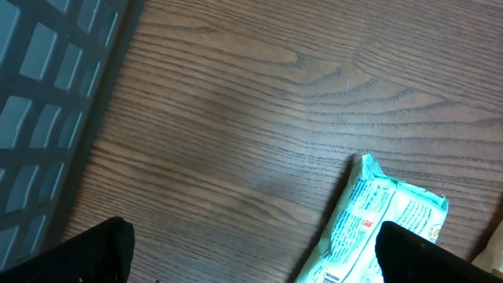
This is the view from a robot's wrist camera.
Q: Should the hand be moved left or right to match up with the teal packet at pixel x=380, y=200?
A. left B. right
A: B. right
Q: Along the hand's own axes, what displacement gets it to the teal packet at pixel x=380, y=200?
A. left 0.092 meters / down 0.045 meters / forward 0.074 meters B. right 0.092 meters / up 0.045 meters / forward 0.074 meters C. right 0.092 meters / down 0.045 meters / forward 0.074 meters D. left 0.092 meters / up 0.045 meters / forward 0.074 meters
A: C. right 0.092 meters / down 0.045 meters / forward 0.074 meters
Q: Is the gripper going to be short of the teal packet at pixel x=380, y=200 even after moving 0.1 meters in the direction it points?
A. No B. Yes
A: A. No
